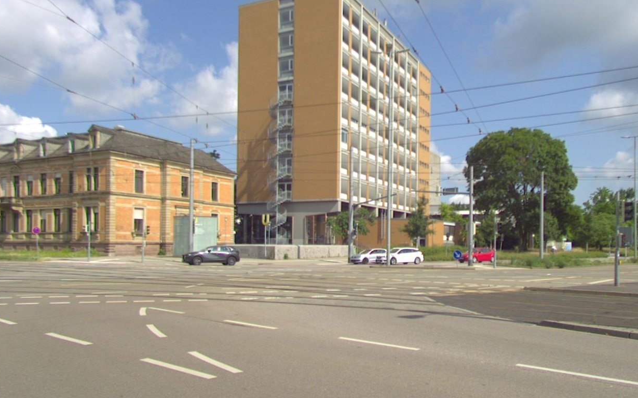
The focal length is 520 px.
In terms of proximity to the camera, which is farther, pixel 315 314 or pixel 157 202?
pixel 157 202

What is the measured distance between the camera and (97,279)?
2308cm

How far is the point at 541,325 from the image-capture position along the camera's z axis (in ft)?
32.8

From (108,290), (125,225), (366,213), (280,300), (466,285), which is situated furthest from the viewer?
(366,213)

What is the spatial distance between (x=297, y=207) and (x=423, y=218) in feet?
90.2

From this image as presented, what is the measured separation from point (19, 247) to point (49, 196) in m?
7.79

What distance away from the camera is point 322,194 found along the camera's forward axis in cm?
7457

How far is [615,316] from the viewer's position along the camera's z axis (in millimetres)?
11602

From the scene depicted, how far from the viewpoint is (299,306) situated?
42.8 ft

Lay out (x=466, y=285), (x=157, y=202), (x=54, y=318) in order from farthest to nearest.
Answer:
(x=157, y=202), (x=466, y=285), (x=54, y=318)

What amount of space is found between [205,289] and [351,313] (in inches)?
303

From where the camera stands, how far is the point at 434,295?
16268 mm

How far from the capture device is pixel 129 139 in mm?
60802

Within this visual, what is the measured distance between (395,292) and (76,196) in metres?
49.4

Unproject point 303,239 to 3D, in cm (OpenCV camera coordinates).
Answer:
(-212, 576, 7587)

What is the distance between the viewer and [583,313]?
11938 mm

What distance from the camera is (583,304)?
13735 mm

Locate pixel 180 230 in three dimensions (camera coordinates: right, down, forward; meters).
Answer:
(-14.12, 3.19, 53.68)

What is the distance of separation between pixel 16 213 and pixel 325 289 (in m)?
59.5

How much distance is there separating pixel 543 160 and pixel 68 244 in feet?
208

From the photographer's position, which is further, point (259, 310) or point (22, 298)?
point (22, 298)

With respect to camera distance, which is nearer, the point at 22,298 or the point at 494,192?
the point at 22,298

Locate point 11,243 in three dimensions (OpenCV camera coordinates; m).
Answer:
(-37.00, 5.31, 64.04)
